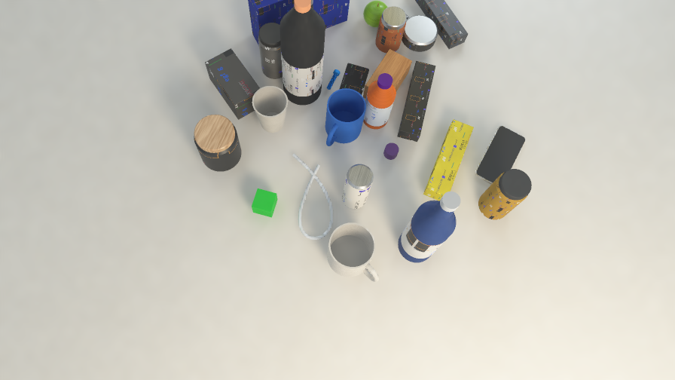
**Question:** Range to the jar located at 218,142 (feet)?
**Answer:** Approximately 3.6 feet

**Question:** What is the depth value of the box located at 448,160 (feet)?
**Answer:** Approximately 4.0 feet

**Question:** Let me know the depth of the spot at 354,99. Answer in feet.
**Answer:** Approximately 4.0 feet

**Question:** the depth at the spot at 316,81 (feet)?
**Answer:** Approximately 3.9 feet

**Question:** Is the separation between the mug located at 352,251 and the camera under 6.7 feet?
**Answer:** Yes

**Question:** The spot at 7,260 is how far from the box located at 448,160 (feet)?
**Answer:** Approximately 3.1 feet

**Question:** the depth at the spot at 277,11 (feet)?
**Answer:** Approximately 3.9 feet

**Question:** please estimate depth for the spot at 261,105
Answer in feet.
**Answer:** Approximately 4.0 feet

